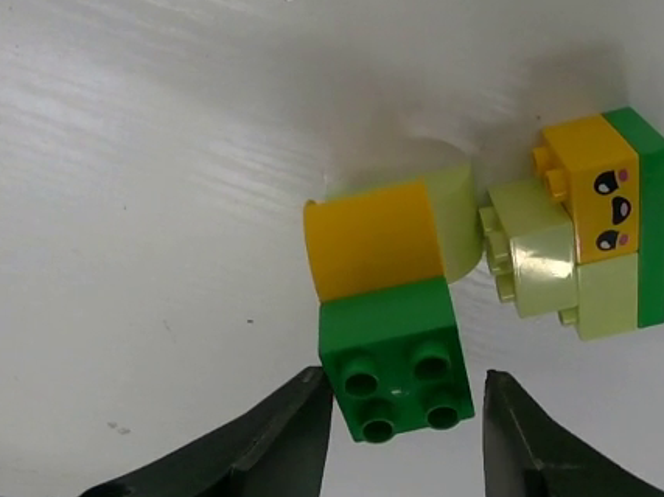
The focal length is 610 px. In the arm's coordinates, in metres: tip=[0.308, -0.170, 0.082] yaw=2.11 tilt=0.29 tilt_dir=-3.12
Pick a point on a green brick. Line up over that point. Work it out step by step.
Green brick: at (387, 344)
Spot straight below the gripper: (396, 382)
Gap right in the picture ≈ -0.002 m
Gap up in the picture ≈ 0.015 m
Picture right, in the arm's axes = (cos(yaw), sin(yaw)) = (cos(2.11), sin(2.11)) = (-0.513, 0.858)
Picture up, in the arm's axes = (-sin(yaw), cos(yaw)) = (-0.858, -0.513)
Move = gap right * picture right + gap up * picture up = -0.002 * (-0.513, 0.858) + 0.015 * (-0.858, -0.513) = (-0.012, -0.009) m
Target = tip + move = (0.308, -0.170) + (-0.012, -0.009) = (0.296, -0.179) m
Distance to move = sqrt((-0.012)^2 + (-0.009)^2) = 0.015 m
Already lined up (within 0.02 m)? 0.015 < 0.02, so yes
